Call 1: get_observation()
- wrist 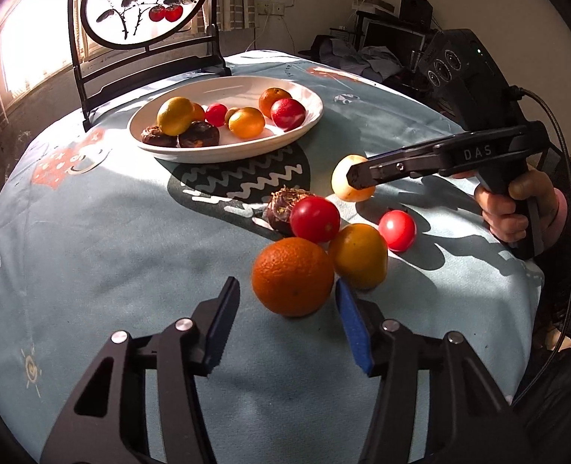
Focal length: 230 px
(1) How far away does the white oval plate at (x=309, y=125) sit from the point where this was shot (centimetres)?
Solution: 21.5 centimetres.
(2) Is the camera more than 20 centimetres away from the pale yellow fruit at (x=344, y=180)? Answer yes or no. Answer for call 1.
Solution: No.
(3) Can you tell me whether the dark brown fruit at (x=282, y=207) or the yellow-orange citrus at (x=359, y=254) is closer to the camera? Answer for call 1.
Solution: The yellow-orange citrus.
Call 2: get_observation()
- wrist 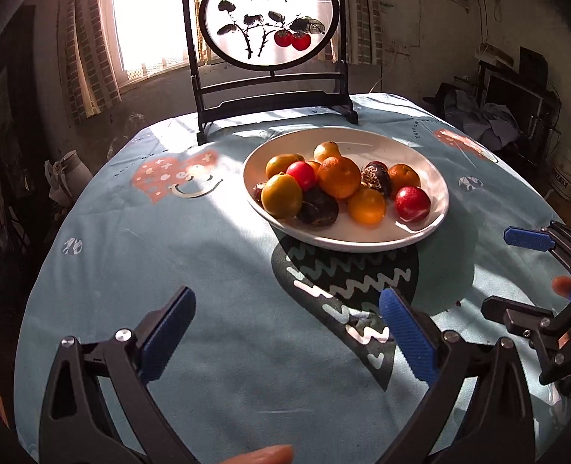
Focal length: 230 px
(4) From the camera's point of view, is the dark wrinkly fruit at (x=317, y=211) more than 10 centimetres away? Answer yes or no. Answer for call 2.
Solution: Yes.
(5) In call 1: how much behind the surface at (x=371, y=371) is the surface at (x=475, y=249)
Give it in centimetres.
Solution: 9.8 centimetres.
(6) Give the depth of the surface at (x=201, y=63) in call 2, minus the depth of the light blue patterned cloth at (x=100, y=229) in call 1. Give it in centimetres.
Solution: 62.4 centimetres.
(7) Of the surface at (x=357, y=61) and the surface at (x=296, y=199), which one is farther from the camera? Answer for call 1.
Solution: The surface at (x=357, y=61).
